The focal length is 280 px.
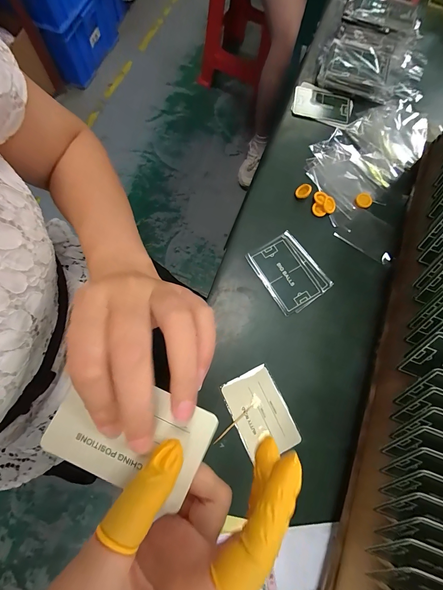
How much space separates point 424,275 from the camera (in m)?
0.252

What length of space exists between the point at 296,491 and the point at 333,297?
23.6cm

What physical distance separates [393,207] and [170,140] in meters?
1.251

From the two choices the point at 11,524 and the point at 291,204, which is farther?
the point at 11,524

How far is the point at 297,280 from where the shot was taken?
325mm

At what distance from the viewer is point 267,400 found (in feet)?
0.943

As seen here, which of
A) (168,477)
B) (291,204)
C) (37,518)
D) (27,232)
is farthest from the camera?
(37,518)

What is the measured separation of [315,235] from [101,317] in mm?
286

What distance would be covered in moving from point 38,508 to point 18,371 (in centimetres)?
95.6

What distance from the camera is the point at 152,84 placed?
1512mm

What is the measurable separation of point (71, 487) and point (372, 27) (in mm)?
1292

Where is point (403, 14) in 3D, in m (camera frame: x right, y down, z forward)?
(0.267, -0.410, 0.406)

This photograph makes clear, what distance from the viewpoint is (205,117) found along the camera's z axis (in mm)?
1407

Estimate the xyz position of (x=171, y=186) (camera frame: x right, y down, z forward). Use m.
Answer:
(-0.215, -0.482, 1.254)

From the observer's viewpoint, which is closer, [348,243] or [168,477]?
[168,477]

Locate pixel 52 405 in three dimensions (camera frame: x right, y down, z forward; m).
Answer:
(-0.189, 0.124, 0.315)

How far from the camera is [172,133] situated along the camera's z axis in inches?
53.62

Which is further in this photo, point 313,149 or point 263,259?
point 313,149

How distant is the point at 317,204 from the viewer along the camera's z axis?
1.170ft

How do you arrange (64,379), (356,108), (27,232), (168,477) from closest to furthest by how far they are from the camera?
(168,477), (27,232), (64,379), (356,108)

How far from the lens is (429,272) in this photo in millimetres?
249

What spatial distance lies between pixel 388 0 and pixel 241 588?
67.9 cm

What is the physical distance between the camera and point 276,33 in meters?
0.983
